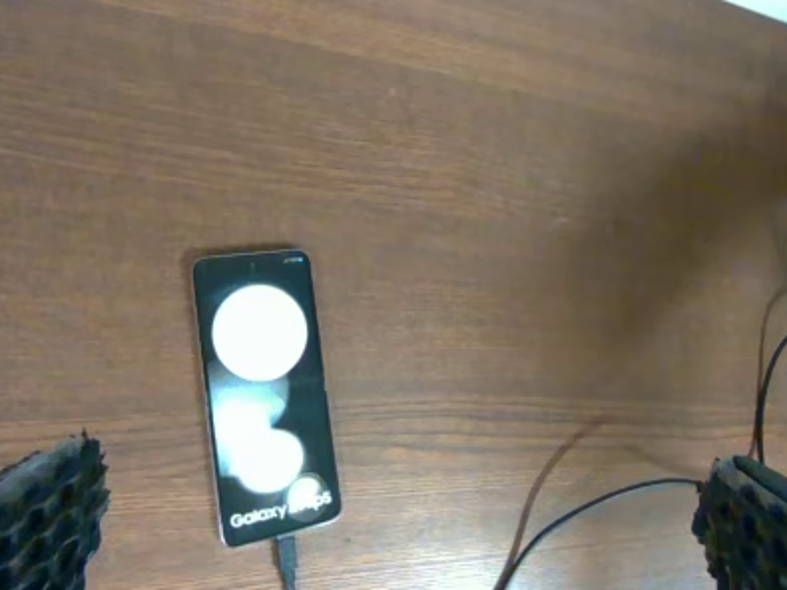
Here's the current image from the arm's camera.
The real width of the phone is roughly 2.8 inches.
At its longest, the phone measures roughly 6.5 inches.
